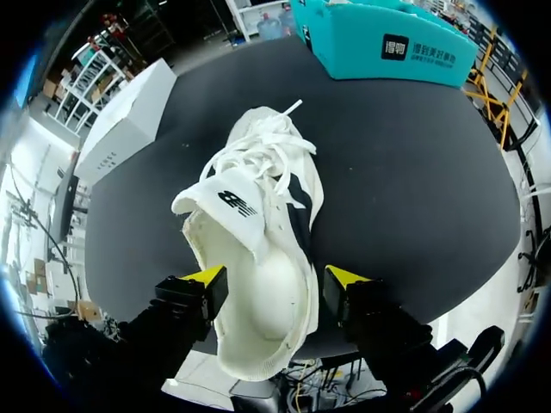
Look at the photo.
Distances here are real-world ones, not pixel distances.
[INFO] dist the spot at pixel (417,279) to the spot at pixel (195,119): 18.0 in
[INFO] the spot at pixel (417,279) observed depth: 6.3 in
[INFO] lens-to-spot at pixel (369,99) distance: 9.6 in
